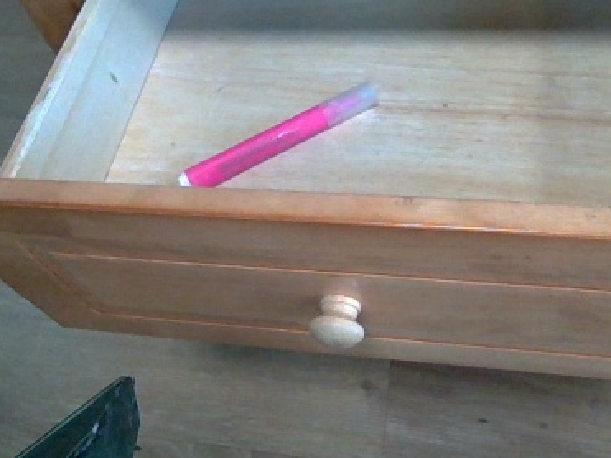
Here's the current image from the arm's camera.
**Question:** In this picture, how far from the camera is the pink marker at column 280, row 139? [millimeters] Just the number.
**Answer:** 387

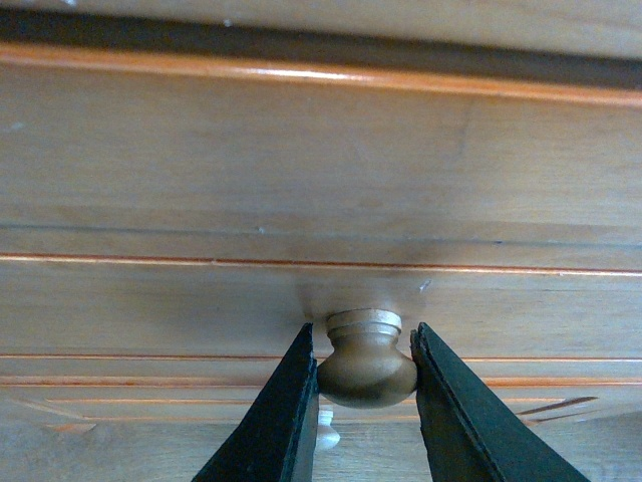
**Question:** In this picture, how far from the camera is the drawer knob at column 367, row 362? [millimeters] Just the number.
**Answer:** 84

